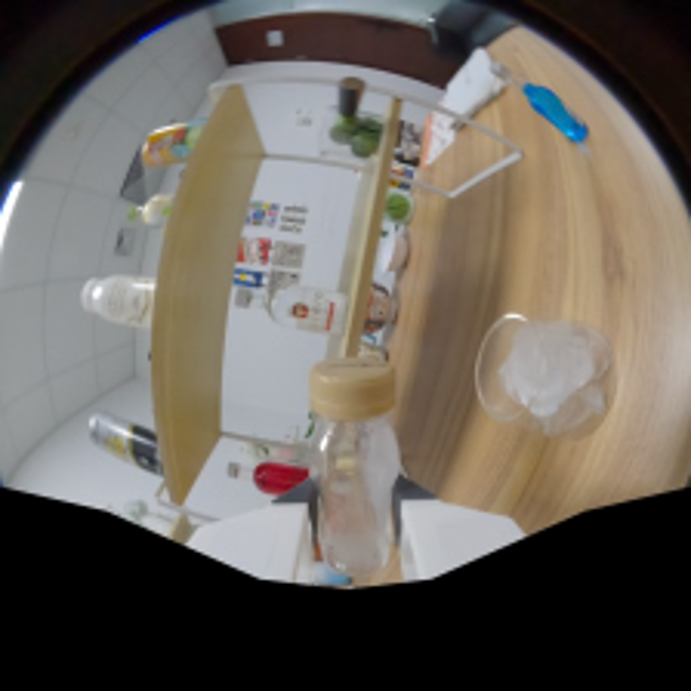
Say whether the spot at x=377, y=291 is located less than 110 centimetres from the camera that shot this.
Yes
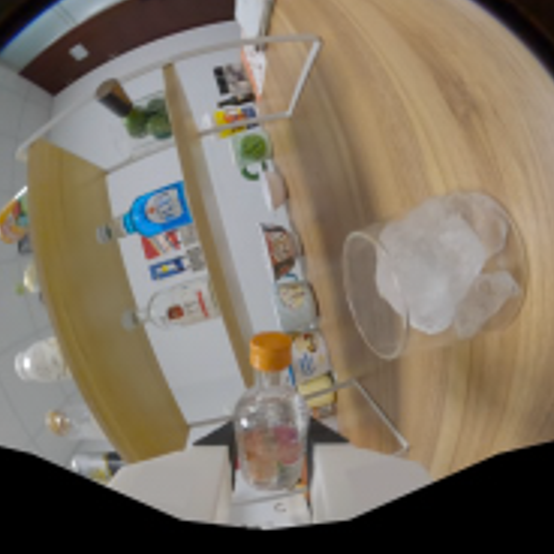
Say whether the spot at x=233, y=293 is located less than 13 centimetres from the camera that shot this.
No
